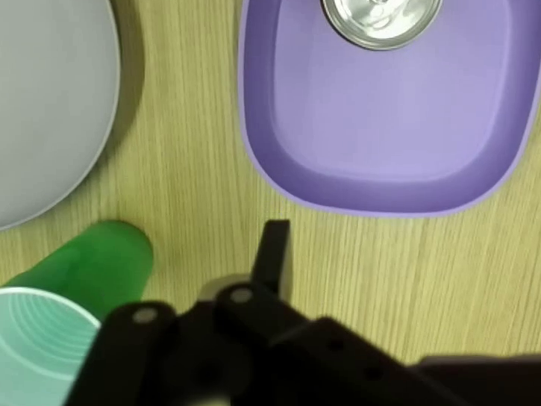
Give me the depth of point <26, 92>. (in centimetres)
38.0
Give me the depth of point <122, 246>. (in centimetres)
39.4
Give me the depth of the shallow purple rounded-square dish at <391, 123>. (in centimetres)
36.1
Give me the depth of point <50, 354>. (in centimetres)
35.5
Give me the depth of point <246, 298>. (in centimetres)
11.7
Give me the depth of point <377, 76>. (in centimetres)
35.0
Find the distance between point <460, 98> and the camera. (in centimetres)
34.9
